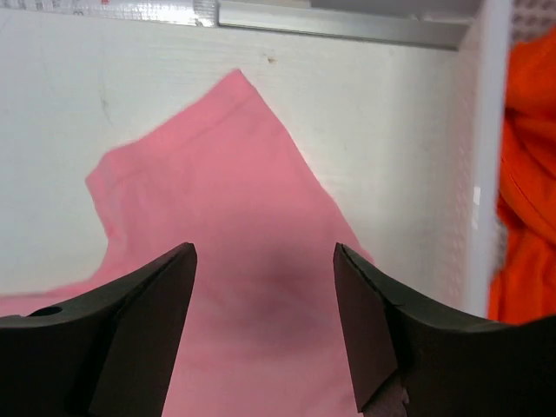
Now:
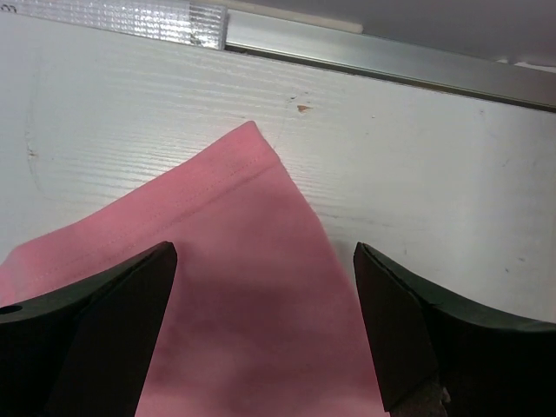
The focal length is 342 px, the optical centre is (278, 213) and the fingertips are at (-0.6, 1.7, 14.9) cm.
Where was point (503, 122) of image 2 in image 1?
[407, 60]
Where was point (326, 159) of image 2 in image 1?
[288, 92]
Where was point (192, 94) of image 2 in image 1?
[200, 56]
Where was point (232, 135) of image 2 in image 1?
[226, 79]
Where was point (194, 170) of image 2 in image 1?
[205, 103]
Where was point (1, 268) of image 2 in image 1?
[97, 169]
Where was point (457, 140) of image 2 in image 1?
[375, 73]
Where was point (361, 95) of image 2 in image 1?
[309, 48]
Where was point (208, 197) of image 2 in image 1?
[215, 120]
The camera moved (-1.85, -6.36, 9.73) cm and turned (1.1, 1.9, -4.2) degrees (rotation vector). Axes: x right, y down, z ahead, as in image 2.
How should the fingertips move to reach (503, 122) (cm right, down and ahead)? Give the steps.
In image 1: (407, 60)
Lens distortion: small
Corrected for the turn = (407, 60) rotated by (-1.1, -1.9, 4.2) degrees = (404, 79)
Parallax in x = 404 - 503 = -99 px
Pixels from centre = 404 - 278 = 126 px
Depth = (focal length · move right - pixels from centre · move ahead) / parallax = (342 · (-1.85) - 126 · 9.73) / (-99) = (-632.7 - 1225.98) / (-99) = -1858.68 / (-99) = 18.8 cm
Right of the camera ≈ 12.6 cm
Down from the camera ≈ -5.1 cm
From the fingertips = (right, down, depth) - fingertips = (12.6, -5.1, 18.8) - (-0.6, 1.7, 14.9) = (13.2, -6.8, 3.9) cm
Would closing now pinch that exact spot? no
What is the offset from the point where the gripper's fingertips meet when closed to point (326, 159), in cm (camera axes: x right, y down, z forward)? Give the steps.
In image 1: (288, 92)
Lens distortion: small
Corrected for the turn = (288, 92) rotated by (-1.1, -1.9, 4.2) degrees = (285, 100)
Parallax in y = 100 - 159 = -59 px
Pixels from centre = 100 - 213 = -113 px
Depth = (focal length · move down - pixels from centre · move ahead) / parallax = (342 · (-6.36) - (-113) · 9.73) / (-59) = (-2175.12 - (-1099.49)) / (-59) = -1075.63 / (-59) = 18.2 cm
Right of the camera = (x - centre x) · depth / focal length = (326 - 278) · 18.2 / 342 = 2.6 cm
Down from the camera = (y - centre y) · depth / focal length = (159 - 213) · 18.2 / 342 = -2.9 cm
From the fingertips = (right, down, depth) - fingertips = (2.6, -2.9, 18.2) - (-0.6, 1.7, 14.9) = (3.2, -4.6, 3.3) cm
Would closing now pinch that exact spot? no
